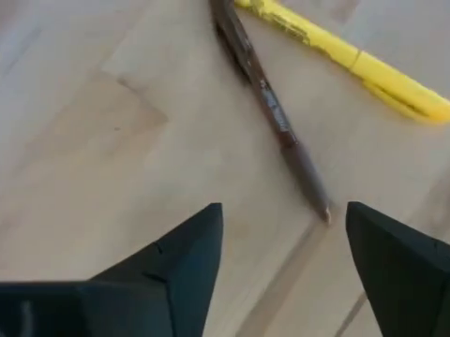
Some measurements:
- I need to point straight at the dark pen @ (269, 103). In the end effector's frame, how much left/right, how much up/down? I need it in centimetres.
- left by 0.8 cm / up by 3.3 cm
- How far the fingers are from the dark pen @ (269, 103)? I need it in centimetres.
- 7.0 cm
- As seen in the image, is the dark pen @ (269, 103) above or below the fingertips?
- above
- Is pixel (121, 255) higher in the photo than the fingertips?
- no
